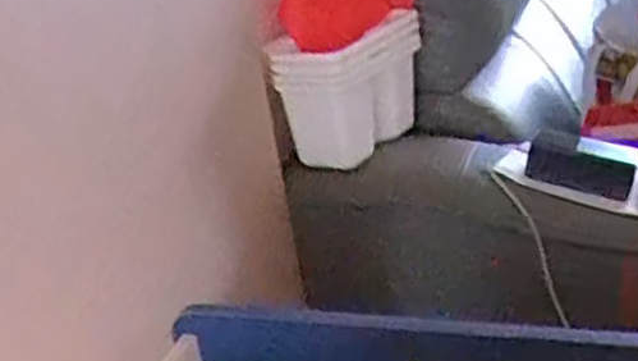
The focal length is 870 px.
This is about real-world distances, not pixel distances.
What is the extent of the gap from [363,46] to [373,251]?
327 mm

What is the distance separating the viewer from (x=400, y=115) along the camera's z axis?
4.021 feet

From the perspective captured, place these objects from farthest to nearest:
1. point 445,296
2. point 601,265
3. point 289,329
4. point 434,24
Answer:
point 434,24, point 445,296, point 601,265, point 289,329

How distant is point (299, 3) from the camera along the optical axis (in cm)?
128.5

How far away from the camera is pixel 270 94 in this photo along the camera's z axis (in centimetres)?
113.9

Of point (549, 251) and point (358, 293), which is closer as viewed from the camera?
point (549, 251)

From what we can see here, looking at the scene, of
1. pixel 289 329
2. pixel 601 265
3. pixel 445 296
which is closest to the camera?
pixel 289 329

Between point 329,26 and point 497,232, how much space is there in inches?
15.86

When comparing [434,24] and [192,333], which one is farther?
[434,24]

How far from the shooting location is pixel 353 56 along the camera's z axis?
3.495 feet

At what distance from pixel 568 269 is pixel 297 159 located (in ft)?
1.286

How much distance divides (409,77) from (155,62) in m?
0.359

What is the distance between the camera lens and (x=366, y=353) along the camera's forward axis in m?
0.724

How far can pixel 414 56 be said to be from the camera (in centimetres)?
125.9

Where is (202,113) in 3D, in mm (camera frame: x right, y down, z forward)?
(-158, -91, 1180)

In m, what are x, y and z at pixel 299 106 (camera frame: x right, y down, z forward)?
(-0.025, -0.096, 1.140)

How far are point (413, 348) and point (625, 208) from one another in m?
0.498

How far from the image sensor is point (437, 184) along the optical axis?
1.219 m

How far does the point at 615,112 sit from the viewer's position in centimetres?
139.5

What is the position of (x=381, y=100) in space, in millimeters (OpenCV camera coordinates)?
(84, -107, 1168)

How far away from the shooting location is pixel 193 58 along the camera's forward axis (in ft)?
3.667

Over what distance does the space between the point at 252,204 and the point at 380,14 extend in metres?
0.324
